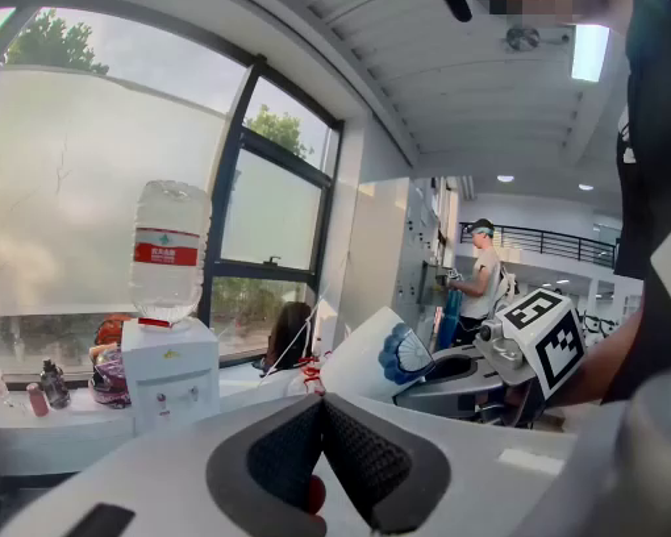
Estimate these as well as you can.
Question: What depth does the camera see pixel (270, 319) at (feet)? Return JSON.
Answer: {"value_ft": 5.1}

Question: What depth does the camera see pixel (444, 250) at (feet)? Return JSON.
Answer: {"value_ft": 18.3}

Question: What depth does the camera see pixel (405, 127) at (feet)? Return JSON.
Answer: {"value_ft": 6.8}

